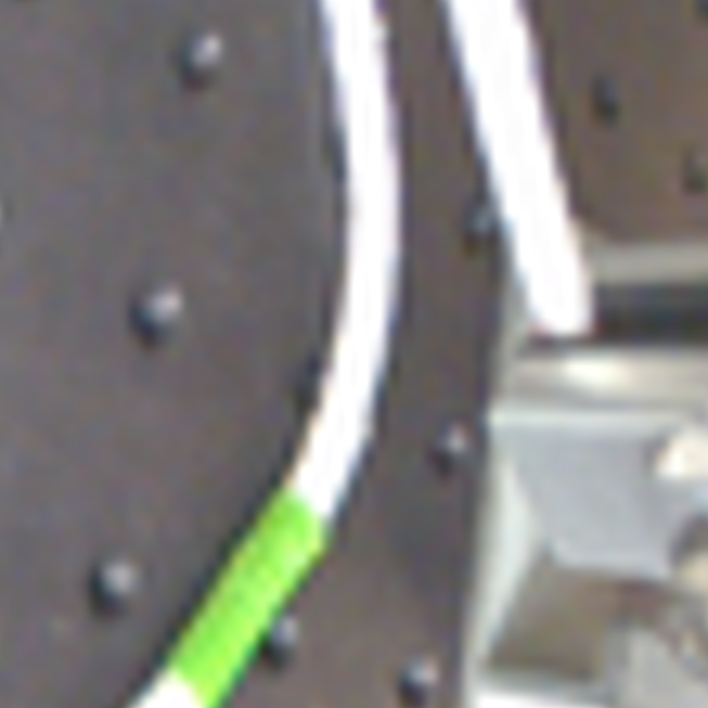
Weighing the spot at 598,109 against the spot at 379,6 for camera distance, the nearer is the spot at 379,6.
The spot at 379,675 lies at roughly 177 millimetres from the camera.
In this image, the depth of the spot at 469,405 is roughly 189 millimetres.
